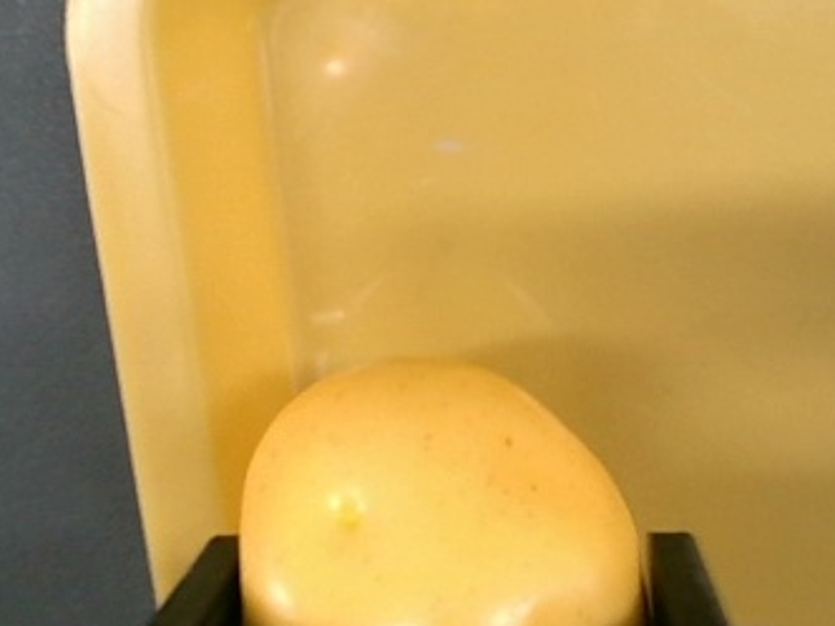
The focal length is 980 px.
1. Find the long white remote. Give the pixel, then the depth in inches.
No long white remote visible.
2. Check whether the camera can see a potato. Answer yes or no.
Yes.
